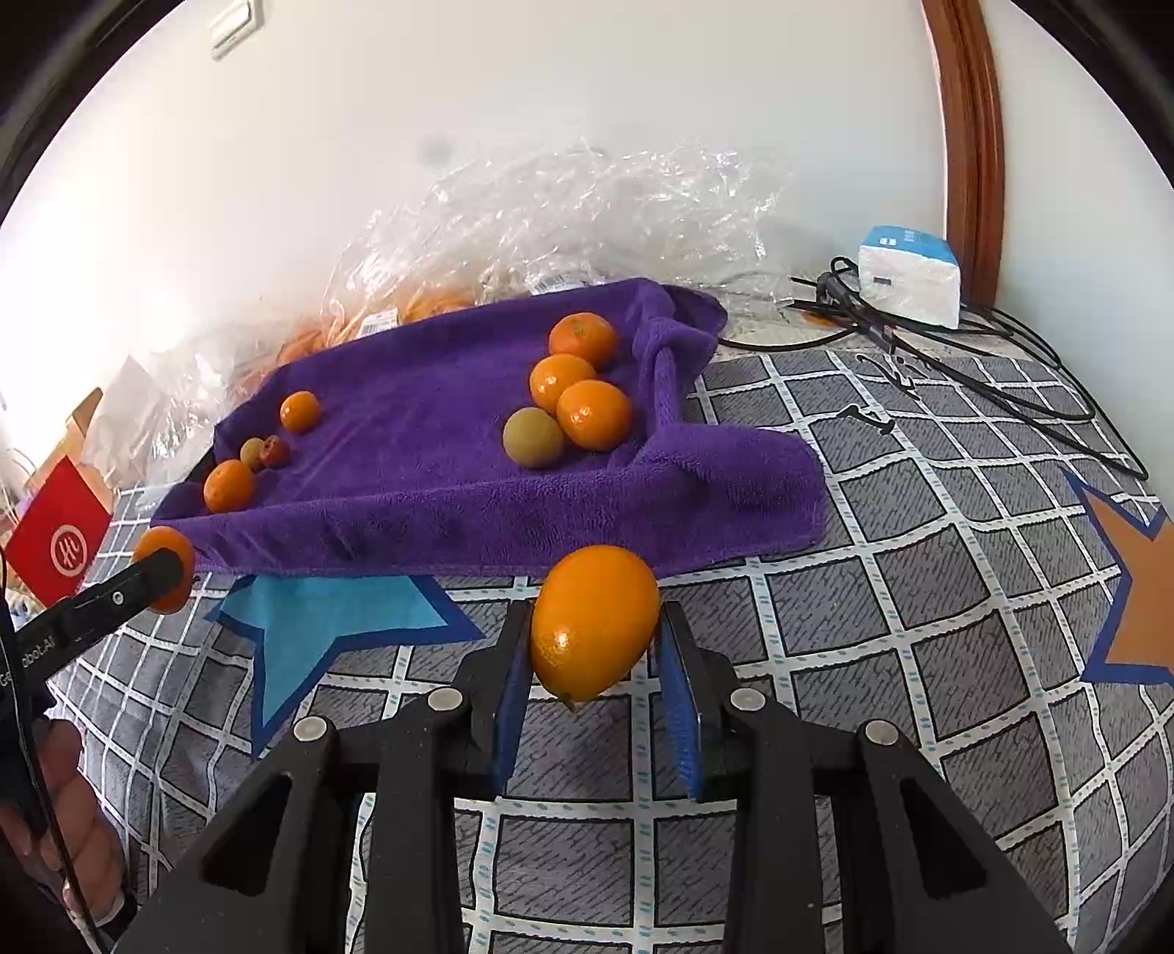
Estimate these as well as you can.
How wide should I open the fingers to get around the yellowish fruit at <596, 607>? roughly 29 millimetres
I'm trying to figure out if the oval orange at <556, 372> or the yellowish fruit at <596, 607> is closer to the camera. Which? the yellowish fruit
